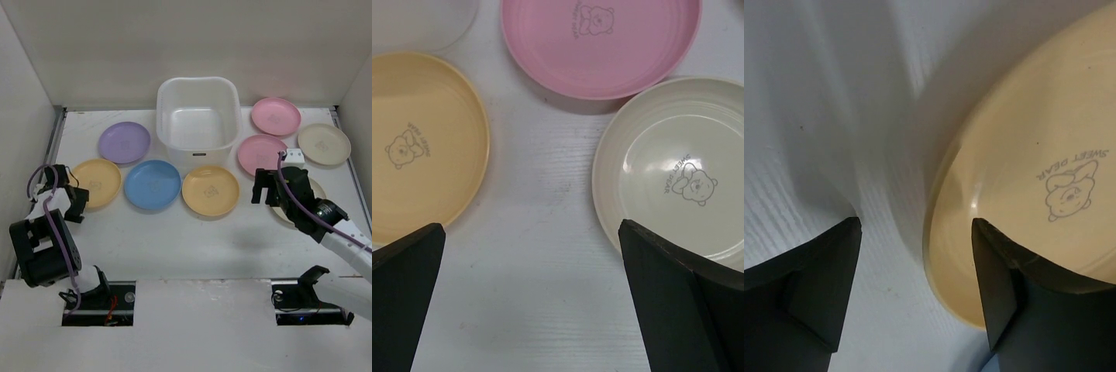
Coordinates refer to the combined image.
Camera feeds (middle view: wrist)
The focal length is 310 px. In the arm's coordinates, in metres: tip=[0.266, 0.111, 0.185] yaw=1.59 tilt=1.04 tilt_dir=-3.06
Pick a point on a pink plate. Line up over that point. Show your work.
Pink plate: pixel (602, 39)
Spot straight below the gripper: (552, 232)
Gap right in the image ≈ 0.057 m
Gap up in the image ≈ 0.202 m
Image right, in the arm's axes = (cos(yaw), sin(yaw)) = (cos(1.59), sin(1.59)) = (-0.019, 1.000)
Image up, in the arm's axes = (-sin(yaw), cos(yaw)) = (-1.000, -0.019)
Move = gap right × image right + gap up × image up = 0.057 × (-0.019, 1.000) + 0.202 × (-1.000, -0.019) = (-0.203, 0.053) m
New position = tip + move = (0.266, 0.111) + (-0.203, 0.053) = (0.063, 0.164) m
Length of the move = √((-0.203)² + 0.053²) = 0.210 m
Lined up before the move (within 0.02 m)? 0.210 ≥ 0.02, so no
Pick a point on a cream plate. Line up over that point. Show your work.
Cream plate: pixel (695, 174)
Spot straight below the gripper: (552, 232)
Gap right in the image ≈ 0.142 m
Gap up in the image ≈ 0.054 m
Image right, in the arm's axes = (cos(yaw), sin(yaw)) = (cos(1.59), sin(1.59)) = (-0.019, 1.000)
Image up, in the arm's axes = (-sin(yaw), cos(yaw)) = (-1.000, -0.019)
Move = gap right × image right + gap up × image up = 0.142 × (-0.019, 1.000) + 0.054 × (-1.000, -0.019) = (-0.057, 0.141) m
New position = tip + move = (0.266, 0.111) + (-0.057, 0.141) = (0.209, 0.252) m
Length of the move = √((-0.057)² + 0.141²) = 0.152 m
Lined up before the move (within 0.02 m)? 0.152 ≥ 0.02, so no
